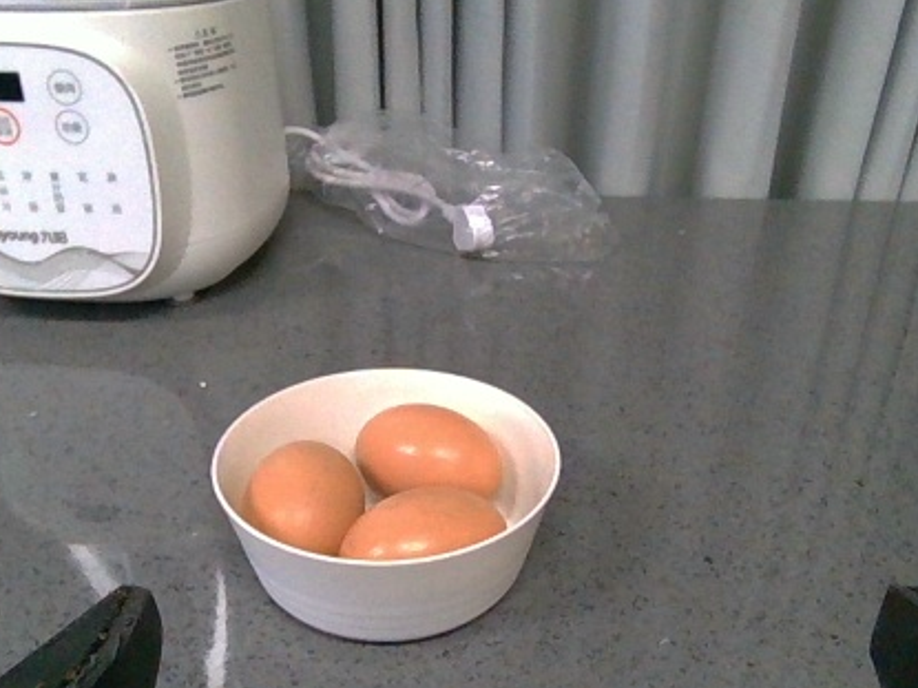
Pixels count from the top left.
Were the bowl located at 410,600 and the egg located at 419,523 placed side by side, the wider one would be the bowl.
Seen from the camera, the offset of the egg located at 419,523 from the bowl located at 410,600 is 0 centimetres to the right, 2 centimetres up and 1 centimetre forward.
